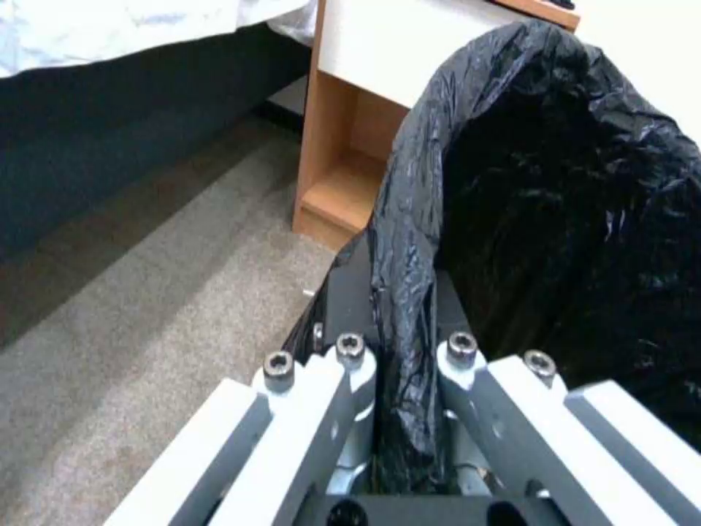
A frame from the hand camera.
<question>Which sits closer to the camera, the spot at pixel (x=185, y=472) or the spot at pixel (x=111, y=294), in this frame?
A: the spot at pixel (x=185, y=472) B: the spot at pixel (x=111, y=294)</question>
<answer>A</answer>
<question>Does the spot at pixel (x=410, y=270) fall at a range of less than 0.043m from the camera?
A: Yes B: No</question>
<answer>B</answer>
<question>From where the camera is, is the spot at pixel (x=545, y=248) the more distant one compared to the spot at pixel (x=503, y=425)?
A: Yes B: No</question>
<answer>A</answer>
